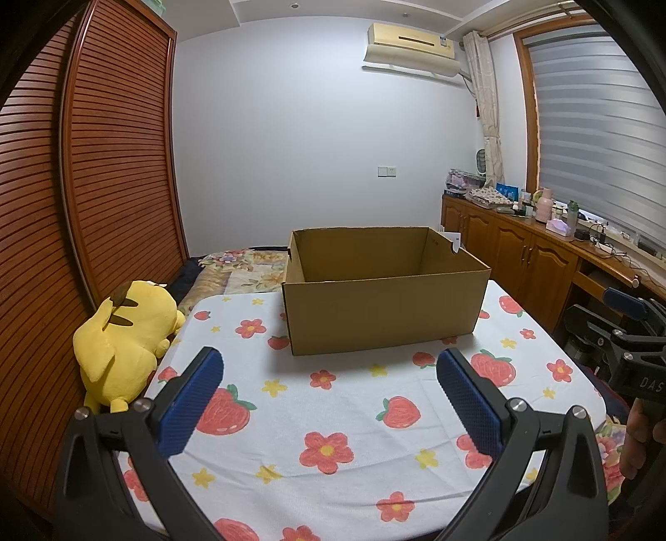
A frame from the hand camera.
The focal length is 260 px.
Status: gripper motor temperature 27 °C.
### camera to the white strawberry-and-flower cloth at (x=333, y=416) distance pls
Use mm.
267

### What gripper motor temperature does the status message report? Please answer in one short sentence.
The reported gripper motor temperature is 27 °C.

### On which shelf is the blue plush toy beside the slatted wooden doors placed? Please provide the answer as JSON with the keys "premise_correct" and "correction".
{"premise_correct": false, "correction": "The plush toy beside the slatted wooden doors is yellow, and it is not on a shelf."}

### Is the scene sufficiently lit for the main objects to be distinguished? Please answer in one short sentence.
Yes, the scene is lit well enough for the main objects to be distinguished clearly.

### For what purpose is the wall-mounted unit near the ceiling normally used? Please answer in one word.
Cooling

